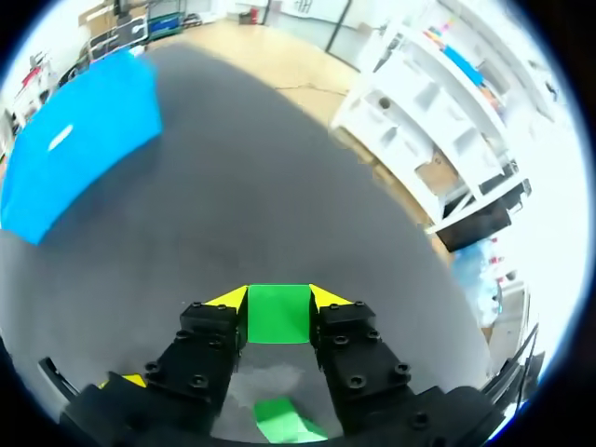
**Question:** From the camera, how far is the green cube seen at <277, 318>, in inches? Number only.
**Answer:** 3.8

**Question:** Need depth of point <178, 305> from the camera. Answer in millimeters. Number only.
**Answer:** 116

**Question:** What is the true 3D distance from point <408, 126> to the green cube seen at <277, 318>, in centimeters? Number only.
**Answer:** 132.5

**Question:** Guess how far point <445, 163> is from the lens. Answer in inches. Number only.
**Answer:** 37.5

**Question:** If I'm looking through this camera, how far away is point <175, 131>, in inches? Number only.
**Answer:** 6.5

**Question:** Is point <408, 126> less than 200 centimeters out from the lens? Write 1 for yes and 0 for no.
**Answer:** 1

